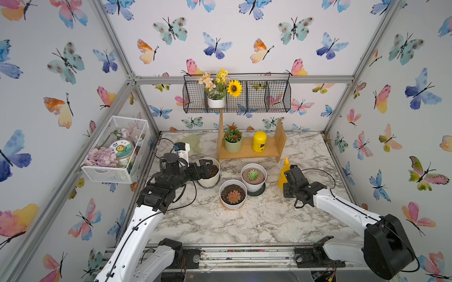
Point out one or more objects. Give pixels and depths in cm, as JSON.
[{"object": "pink green succulent", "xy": [233, 197], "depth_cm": 82.4}, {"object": "green pot red flowers", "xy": [232, 137], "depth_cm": 93.8}, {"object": "white pot artificial flowers", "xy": [217, 88], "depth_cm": 88.5}, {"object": "round green labelled tin", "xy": [121, 148], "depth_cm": 66.7}, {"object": "white round front pot", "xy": [233, 192], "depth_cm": 83.4}, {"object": "pink stones bag", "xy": [102, 156], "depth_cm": 60.6}]
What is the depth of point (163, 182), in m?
0.531
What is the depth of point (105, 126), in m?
0.701
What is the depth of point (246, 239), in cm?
80.8
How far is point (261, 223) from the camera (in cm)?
85.0
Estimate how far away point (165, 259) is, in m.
0.589
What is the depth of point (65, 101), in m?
0.618
